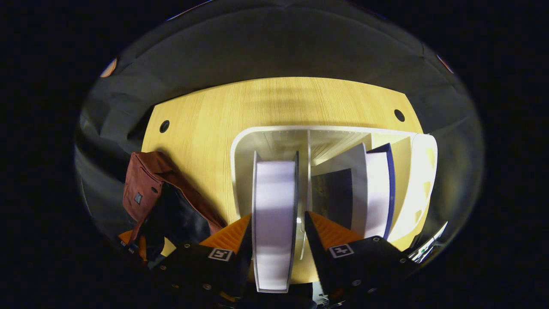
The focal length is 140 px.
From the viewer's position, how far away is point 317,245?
0.082 meters

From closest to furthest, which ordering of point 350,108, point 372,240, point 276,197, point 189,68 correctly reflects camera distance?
point 372,240
point 276,197
point 189,68
point 350,108

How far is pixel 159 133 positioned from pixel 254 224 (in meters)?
0.516

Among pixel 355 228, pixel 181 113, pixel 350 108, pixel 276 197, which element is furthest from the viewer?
pixel 181 113

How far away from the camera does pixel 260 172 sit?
0.438 ft

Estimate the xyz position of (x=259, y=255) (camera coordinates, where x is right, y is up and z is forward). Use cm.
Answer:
(-1.6, -11.2, 10.6)

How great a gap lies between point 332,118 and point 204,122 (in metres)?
0.364

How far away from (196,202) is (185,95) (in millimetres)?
428

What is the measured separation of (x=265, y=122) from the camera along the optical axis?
34.3 centimetres

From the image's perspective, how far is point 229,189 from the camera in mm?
320

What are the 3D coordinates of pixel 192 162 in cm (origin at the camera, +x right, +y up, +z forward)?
(-23.2, -1.5, 34.1)

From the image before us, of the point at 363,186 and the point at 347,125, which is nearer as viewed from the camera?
the point at 363,186

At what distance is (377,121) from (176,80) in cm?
61.1

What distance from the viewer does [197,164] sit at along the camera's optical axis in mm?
339

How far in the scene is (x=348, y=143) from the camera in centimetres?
17.2

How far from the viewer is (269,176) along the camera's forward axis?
132 mm

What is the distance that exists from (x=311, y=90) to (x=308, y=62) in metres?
0.105

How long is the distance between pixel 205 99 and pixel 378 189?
0.492m

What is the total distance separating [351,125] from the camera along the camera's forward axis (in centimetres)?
32.4

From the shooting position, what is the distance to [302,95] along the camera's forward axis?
34.9 cm

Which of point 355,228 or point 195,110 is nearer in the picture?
point 355,228

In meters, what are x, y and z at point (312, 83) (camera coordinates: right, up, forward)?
(0.116, 0.258, 0.354)
